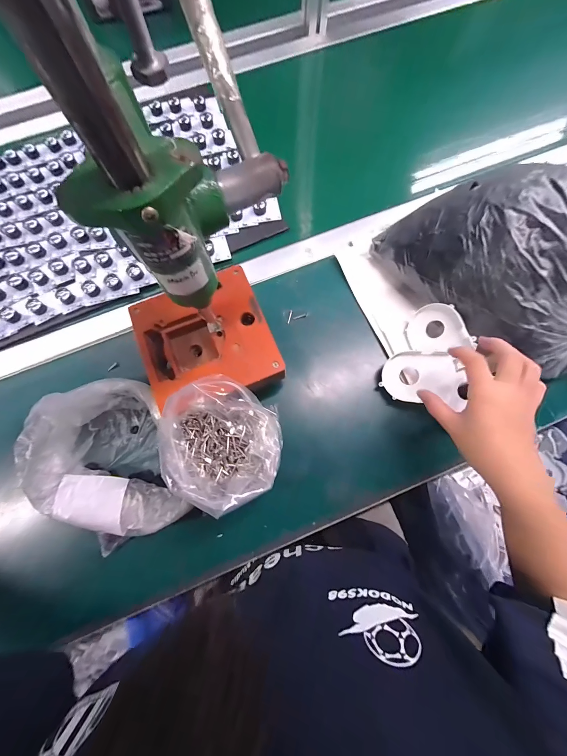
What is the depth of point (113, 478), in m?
0.301
